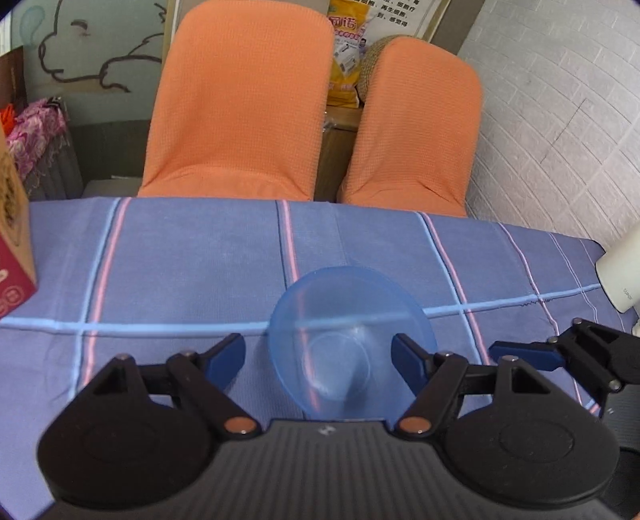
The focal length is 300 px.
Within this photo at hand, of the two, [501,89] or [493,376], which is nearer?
[493,376]

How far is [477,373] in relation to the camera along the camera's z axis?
88 millimetres

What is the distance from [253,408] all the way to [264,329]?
0.053 m

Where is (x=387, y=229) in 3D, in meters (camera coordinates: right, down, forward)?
(0.054, -0.035, 0.279)

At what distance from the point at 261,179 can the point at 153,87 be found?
2.459ft

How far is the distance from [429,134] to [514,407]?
760 mm

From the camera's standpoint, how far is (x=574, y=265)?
388 mm

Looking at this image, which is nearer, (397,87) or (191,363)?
(191,363)

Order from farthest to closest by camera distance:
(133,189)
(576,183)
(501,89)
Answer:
(133,189)
(501,89)
(576,183)

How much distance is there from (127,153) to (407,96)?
1137 millimetres

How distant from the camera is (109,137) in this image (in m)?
0.907

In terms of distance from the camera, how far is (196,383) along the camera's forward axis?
0.244 ft

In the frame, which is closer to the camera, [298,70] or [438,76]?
[298,70]

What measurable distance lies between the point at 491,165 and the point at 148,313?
0.997 metres

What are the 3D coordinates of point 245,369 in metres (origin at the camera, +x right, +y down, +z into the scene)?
(-0.051, 0.062, 0.167)

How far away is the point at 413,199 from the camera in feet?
2.458

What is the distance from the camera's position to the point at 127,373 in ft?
0.241

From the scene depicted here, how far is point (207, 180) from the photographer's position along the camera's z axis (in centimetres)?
57.8

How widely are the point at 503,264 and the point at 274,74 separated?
1.700 ft

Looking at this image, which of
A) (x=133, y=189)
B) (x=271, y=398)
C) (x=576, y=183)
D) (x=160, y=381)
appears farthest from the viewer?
(x=133, y=189)

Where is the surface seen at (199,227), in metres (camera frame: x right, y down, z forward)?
(-0.103, -0.030, 0.217)

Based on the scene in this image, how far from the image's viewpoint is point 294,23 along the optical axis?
1.423ft

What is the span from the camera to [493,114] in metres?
0.792
